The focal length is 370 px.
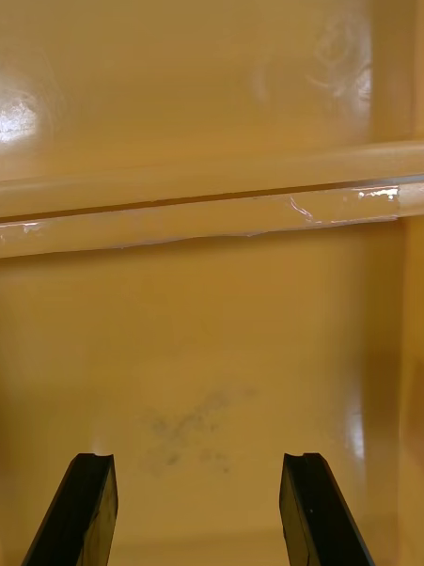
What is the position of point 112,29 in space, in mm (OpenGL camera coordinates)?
(-55, 139, -201)

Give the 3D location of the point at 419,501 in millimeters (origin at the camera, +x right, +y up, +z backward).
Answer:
(144, -152, -258)

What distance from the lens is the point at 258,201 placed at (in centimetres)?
16.1

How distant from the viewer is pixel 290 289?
0.24 metres

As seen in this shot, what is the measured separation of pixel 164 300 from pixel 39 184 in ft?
0.34

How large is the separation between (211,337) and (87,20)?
0.20 meters

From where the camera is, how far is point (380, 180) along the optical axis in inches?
6.42

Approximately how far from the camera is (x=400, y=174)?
163mm

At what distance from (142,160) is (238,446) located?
0.663 feet

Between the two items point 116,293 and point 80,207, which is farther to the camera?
point 116,293

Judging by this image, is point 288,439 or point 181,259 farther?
point 288,439

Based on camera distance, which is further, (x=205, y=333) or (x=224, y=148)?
(x=205, y=333)

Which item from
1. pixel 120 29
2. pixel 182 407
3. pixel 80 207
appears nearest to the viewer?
pixel 80 207

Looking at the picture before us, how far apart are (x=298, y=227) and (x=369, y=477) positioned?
21.5 centimetres

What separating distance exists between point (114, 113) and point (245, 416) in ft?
0.69

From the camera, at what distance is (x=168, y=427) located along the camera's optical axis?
25.6 cm

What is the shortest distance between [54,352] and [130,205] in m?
0.13

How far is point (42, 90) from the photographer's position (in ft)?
0.67

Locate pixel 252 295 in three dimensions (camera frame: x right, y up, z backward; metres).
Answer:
(0.026, -0.008, -0.239)

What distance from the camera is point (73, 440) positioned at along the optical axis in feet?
0.83

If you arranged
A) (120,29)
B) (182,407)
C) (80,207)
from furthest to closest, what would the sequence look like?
(182,407)
(120,29)
(80,207)

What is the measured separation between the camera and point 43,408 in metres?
0.25

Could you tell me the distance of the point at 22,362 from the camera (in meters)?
0.24
